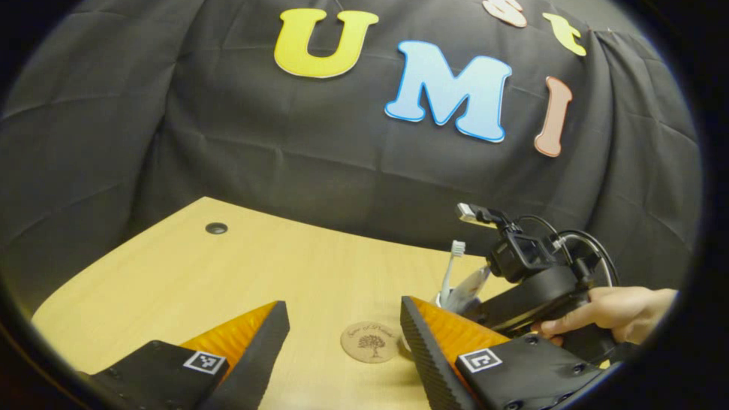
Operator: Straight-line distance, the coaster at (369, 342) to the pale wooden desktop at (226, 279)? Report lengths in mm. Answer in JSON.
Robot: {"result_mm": 272}
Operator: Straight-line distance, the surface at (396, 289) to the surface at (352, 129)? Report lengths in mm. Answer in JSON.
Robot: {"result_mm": 537}
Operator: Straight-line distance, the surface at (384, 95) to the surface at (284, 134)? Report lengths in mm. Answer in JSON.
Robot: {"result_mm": 354}
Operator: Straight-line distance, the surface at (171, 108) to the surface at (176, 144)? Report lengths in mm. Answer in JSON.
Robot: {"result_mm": 180}
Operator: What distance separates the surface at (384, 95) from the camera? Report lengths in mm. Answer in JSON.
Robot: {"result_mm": 688}
